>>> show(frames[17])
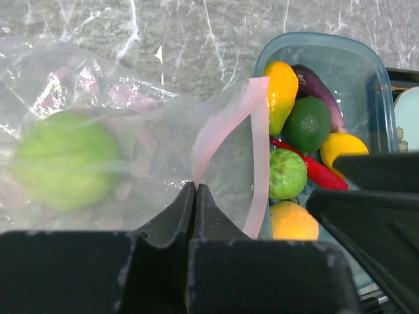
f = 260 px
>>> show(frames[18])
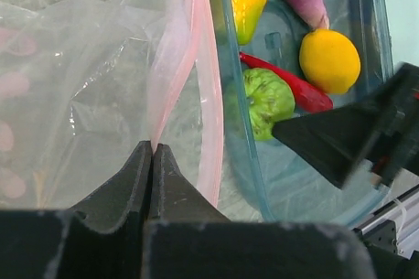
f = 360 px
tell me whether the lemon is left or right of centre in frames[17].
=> right
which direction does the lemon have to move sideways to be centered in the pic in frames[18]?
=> left
